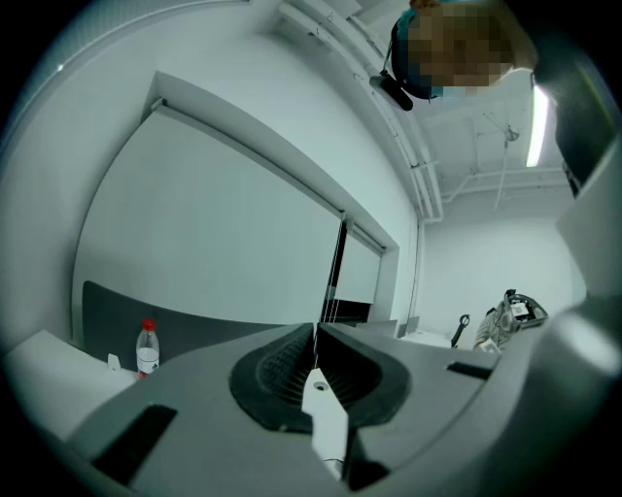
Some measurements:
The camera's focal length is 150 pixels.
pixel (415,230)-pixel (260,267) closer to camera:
Pixel (260,267).
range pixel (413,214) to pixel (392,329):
1946 mm.
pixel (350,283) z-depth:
1163 mm.
